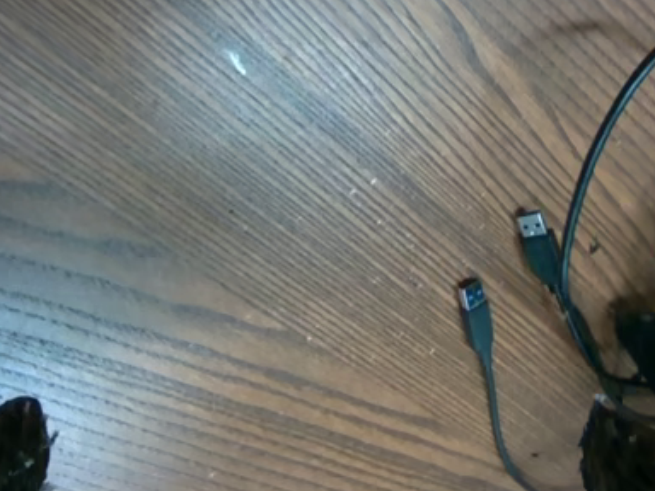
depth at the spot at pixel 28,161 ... 8.2in
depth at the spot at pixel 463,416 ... 12.2in
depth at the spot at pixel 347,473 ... 11.6in
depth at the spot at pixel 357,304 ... 10.6in
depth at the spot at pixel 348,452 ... 11.5in
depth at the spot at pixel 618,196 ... 11.8in
